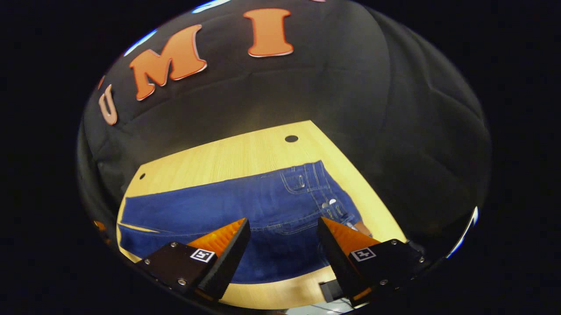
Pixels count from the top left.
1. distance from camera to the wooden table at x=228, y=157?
0.490 m.
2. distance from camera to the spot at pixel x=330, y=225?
0.118 m.
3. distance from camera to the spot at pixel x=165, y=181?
0.426 m.
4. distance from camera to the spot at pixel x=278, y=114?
0.586 m.
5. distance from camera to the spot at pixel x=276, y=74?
0.436 m.
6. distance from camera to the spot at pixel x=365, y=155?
0.676 m.
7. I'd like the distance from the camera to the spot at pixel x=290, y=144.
0.512 m.
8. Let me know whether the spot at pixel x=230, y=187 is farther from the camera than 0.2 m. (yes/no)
Yes.
